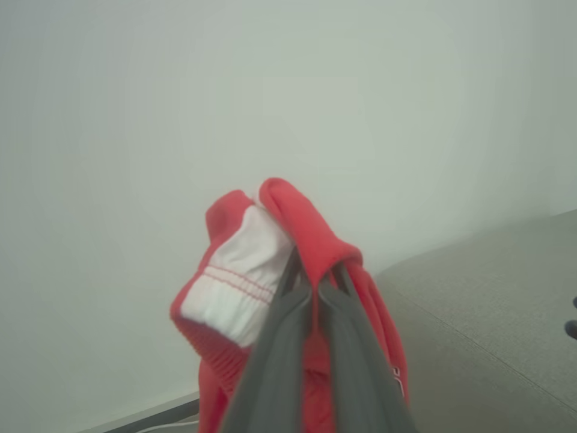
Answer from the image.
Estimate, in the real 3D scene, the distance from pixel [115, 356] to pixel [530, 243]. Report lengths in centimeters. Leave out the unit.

94.3

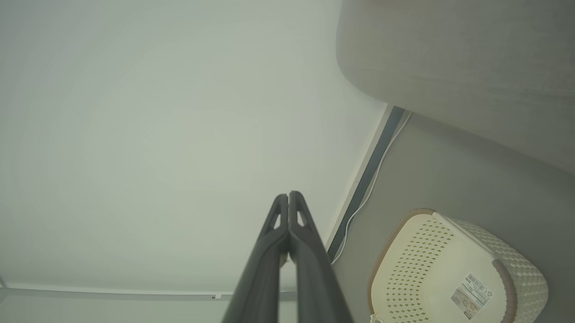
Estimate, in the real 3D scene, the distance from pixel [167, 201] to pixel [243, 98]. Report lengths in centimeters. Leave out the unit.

42.2

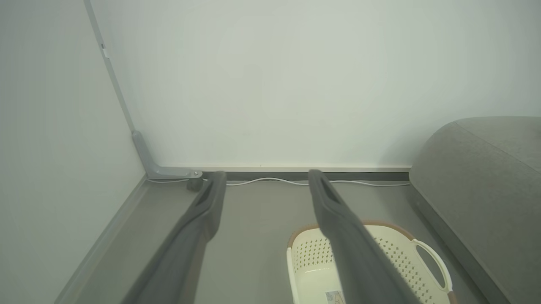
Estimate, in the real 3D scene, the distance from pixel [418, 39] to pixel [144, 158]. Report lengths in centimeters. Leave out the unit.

97.3

